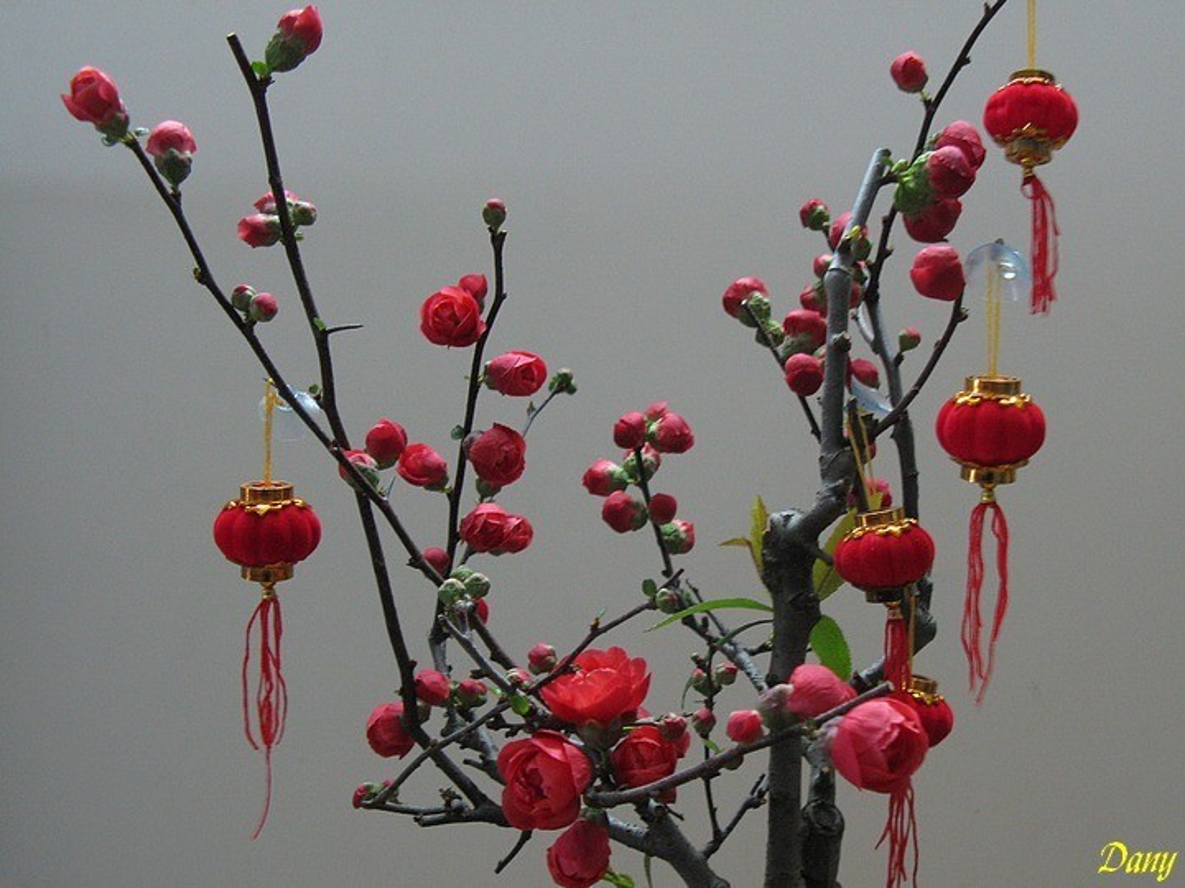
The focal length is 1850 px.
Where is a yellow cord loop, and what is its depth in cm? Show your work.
Position in the image: (267, 426)
Opposite edges: (265, 482), (270, 380)
Size in pixels = √((270 - 265)² + (482 - 380)²) = 102 px
Physical size ≈ 3.3 cm
Distance from the camera = focal length × physical size / size in pixels = 1850 × 3.3 / 102 = 59.9 cm
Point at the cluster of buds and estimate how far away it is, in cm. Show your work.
Position in the image: (639, 474)
Opposite edges: (644, 411), (669, 553)
Size in pixels = √((669 - 644)² + (553 - 411)²) = 144 px
Physical size ≈ 5.2 cm
Distance from the camera = focal length × physical size / size in pixels = 1850 × 5.2 / 144 = 66.8 cm
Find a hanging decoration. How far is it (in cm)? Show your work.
Position in the image: (988, 453)
Opposite edges: (978, 703), (998, 242)
Size in pixels = √((998 - 978)² + (703 - 242)²) = 461 px
Physical size ≈ 14.3 cm
Distance from the camera = focal length × physical size / size in pixels = 1850 × 14.3 / 461 = 57.4 cm
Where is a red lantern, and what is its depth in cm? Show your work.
Position in the image: (267, 563)
Opposite edges: (254, 836), (267, 481)
Size in pixels = √((267 - 254)² + (836 - 481)²) = 355 px
Physical size ≈ 11.4 cm
Distance from the camera = focal length × physical size / size in pixels = 1850 × 11.4 / 355 = 59.4 cm
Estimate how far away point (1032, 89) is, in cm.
58.2
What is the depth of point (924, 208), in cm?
56.3
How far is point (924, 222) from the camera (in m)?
0.569
